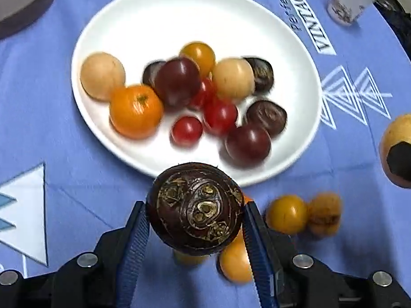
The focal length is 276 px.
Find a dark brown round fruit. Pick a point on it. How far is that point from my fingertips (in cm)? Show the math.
Where the fingertips would meet: at (195, 210), depth ≈ 13.1 cm
Dark brown round fruit: at (195, 208), depth ≈ 10.8 cm
Forward = object depth − fingertip depth = 10.8 − 13.1 = -2.3 cm
Right of the fingertips ≈ 0.0 cm
Down from the fingertips ≈ -0.7 cm
Distance = √(forward² + right² + down²) = √((-2.3)² + 0.0² + (-0.7)²) = 2.4 cm
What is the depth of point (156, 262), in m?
0.21
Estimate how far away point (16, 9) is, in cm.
26.0
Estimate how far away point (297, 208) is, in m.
0.22
